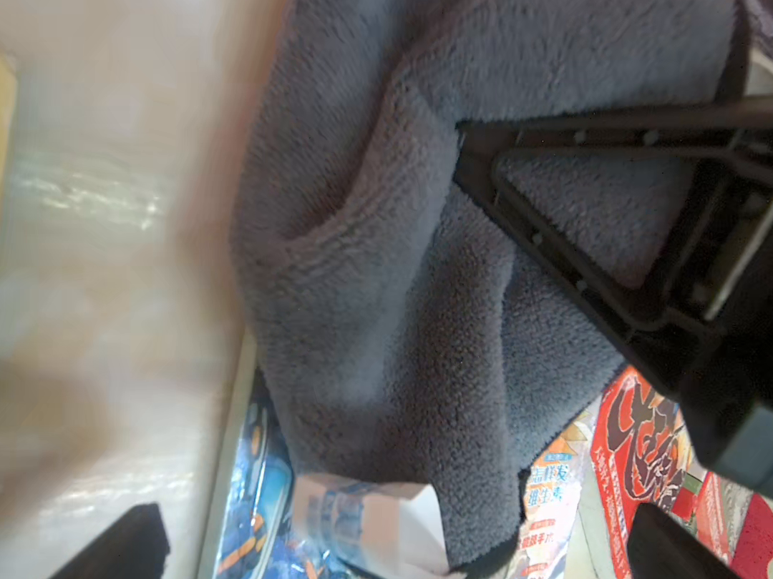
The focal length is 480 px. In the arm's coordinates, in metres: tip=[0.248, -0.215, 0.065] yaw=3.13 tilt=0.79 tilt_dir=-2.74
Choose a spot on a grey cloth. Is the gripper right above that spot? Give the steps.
Grey cloth: at (431, 47)
Going straight down, the gripper lands at: (301, 445)
Offset right in the picture ≈ 0.026 m
Offset up in the picture ≈ 0.090 m
Picture right, in the arm's axes = (cos(yaw), sin(yaw)) = (cos(3.13), sin(3.13)) = (-1.000, 0.012)
Picture up, in the arm's axes = (-sin(yaw), cos(yaw)) = (-0.012, -1.000)
Move = offset right · picture right + offset up · picture up = 0.026 · (-1.000, 0.012) + 0.090 · (-0.012, -1.000) = (-0.027, -0.090) m
Goal = tip + move = (0.248, -0.215) + (-0.027, -0.090) = (0.221, -0.305) m
Length of the move = √((-0.027)² + (-0.090)²) = 0.094 m
Lined up (within 0.02 m)? 0.094 ≥ 0.02, so no
